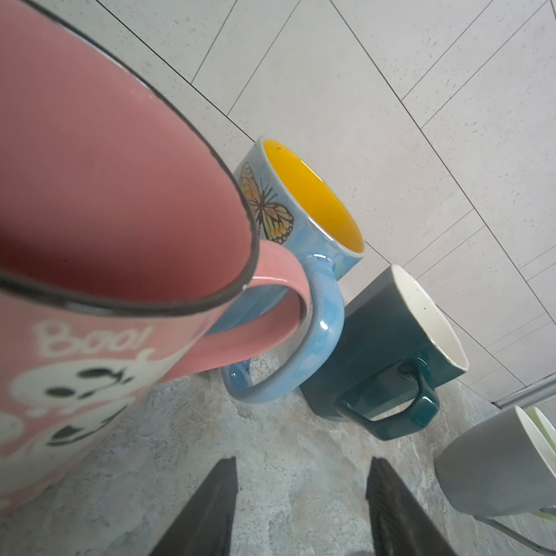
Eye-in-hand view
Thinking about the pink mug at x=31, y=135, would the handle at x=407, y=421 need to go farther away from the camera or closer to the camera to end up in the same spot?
closer
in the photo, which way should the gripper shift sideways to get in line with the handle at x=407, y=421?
right
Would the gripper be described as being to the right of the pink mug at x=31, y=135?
yep
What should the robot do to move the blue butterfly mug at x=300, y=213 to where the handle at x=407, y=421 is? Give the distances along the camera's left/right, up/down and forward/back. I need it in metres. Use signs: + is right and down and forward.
(0.060, 0.101, 0.028)
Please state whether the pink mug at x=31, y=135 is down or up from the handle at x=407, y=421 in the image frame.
up
